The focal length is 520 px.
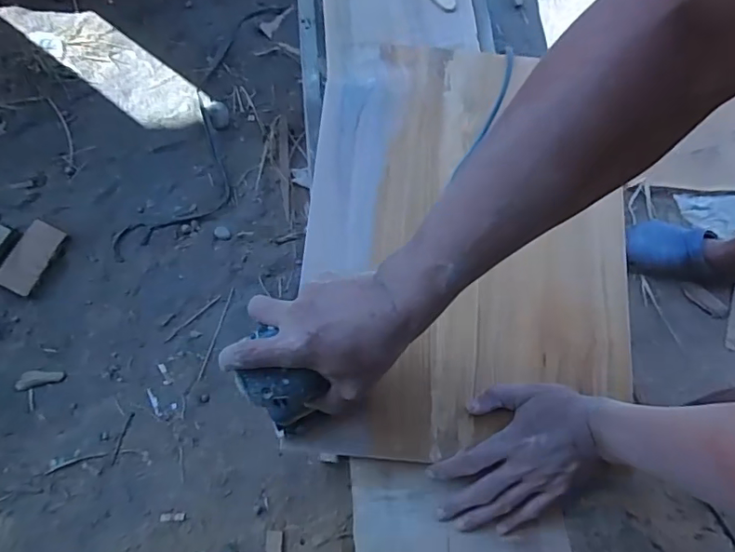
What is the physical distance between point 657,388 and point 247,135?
950 millimetres

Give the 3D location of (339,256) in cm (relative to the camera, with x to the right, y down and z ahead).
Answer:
(-2.9, -2.0, 53.7)

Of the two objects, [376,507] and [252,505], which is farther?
[252,505]

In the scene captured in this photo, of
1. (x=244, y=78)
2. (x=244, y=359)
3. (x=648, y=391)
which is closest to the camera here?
(x=244, y=359)

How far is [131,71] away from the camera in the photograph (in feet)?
3.674

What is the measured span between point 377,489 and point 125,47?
1.078 metres

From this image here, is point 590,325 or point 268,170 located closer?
point 590,325

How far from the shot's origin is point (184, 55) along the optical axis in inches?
44.02

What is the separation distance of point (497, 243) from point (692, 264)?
88.3 cm

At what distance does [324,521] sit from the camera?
0.883 meters

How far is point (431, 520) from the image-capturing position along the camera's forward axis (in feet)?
1.700

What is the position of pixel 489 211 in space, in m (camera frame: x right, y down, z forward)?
(0.075, -0.039, 0.321)

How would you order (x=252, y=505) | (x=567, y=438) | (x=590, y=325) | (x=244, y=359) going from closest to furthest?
(x=244, y=359) < (x=567, y=438) < (x=590, y=325) < (x=252, y=505)

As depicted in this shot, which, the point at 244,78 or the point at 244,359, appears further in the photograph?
the point at 244,78

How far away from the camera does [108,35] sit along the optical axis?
1126mm

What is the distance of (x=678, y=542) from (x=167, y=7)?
4.693 feet

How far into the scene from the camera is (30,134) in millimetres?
1064

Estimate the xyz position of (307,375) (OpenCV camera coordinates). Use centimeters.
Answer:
(-4.8, 7.9, 41.5)

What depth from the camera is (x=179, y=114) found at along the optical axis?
42.98 inches

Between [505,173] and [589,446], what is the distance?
0.313m

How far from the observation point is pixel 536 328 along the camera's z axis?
55.3cm

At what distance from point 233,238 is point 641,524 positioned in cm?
88.5

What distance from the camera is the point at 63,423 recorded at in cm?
92.7
